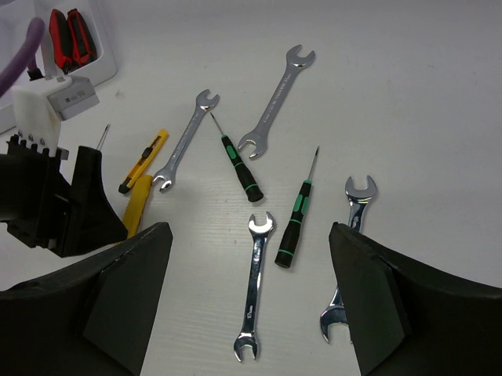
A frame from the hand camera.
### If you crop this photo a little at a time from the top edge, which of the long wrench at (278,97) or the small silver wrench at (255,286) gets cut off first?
the long wrench

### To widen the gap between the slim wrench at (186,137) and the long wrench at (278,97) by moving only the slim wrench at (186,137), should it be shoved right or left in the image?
left

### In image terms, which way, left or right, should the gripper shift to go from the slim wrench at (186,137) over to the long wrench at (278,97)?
right

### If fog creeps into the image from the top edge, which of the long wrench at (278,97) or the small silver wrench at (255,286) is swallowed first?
the long wrench

